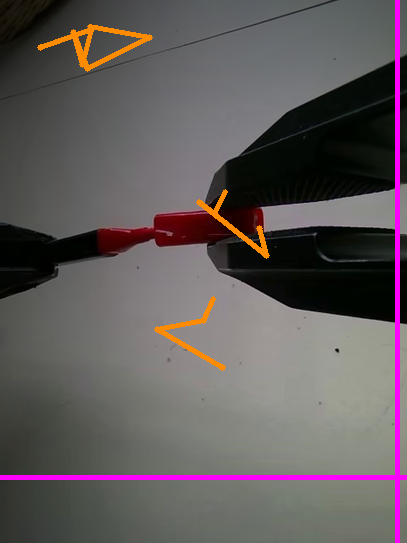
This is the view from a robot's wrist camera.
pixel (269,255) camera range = 68mm
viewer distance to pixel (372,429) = 168mm
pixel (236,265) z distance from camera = 77mm
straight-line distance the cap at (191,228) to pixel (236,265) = 29mm
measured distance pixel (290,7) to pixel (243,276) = 261mm
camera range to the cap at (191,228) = 101mm
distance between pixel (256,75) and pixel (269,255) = 221mm
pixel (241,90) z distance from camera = 239mm
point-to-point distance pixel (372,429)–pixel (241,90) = 231mm
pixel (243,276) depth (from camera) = 77mm
